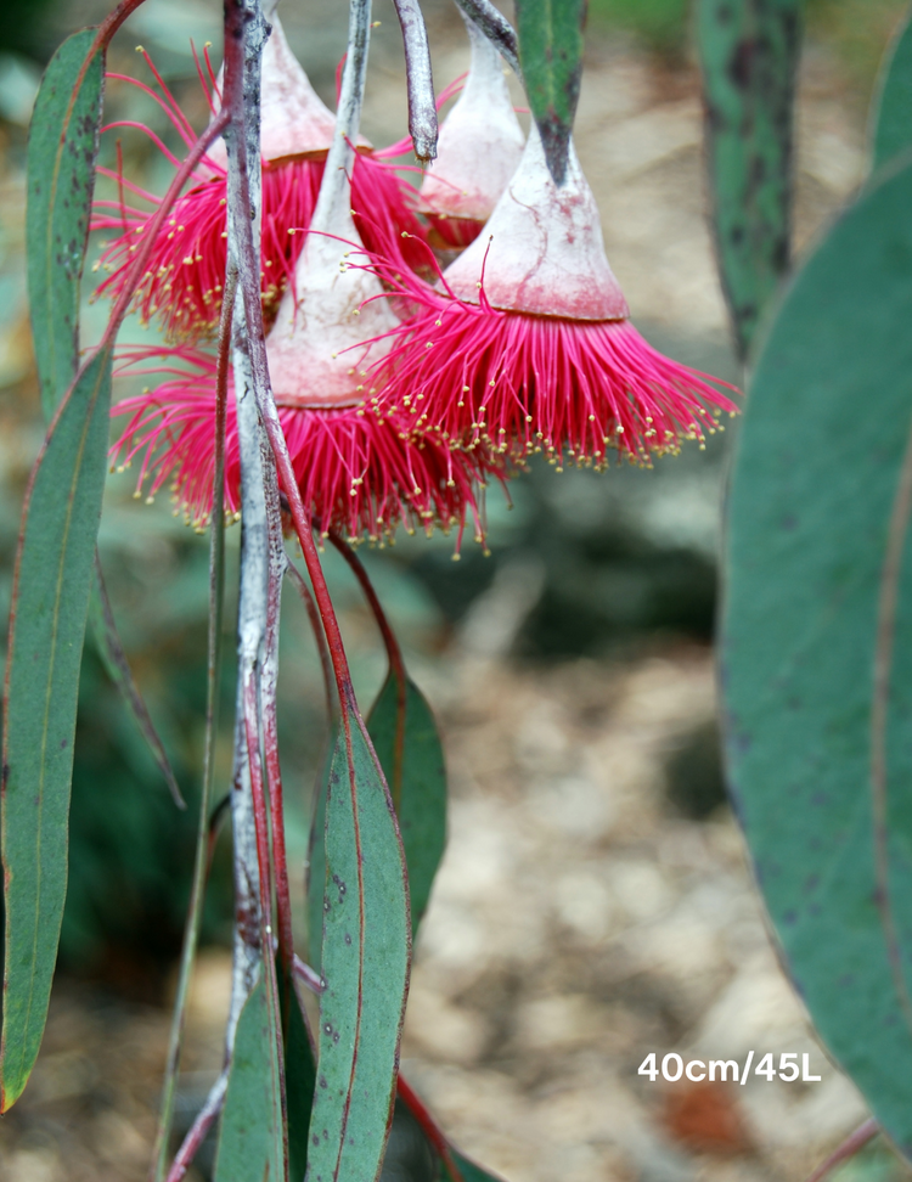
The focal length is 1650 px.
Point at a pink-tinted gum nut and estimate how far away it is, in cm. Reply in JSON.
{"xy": [474, 141], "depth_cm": 22.9}
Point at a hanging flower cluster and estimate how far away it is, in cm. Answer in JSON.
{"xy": [403, 322], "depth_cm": 22.3}
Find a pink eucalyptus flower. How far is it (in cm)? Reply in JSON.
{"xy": [311, 412], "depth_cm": 22.3}
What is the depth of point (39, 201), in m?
0.230
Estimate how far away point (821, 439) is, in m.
0.149
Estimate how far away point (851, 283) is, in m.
0.148
